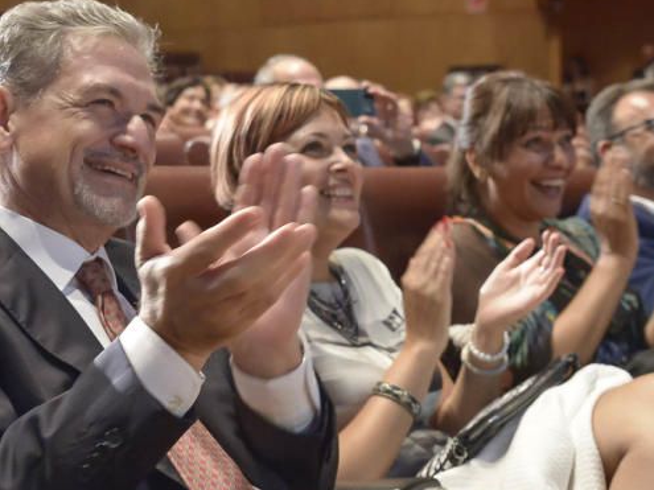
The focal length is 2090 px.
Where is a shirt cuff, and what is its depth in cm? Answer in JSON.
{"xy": [160, 369], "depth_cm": 195.8}
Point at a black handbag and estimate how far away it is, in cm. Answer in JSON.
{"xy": [497, 416], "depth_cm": 261.5}
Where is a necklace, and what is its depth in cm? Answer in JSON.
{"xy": [337, 308], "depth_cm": 285.9}
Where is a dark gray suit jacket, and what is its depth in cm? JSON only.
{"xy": [32, 439], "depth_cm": 195.1}
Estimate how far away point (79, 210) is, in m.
2.26
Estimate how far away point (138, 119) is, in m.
2.29
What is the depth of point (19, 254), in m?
2.19
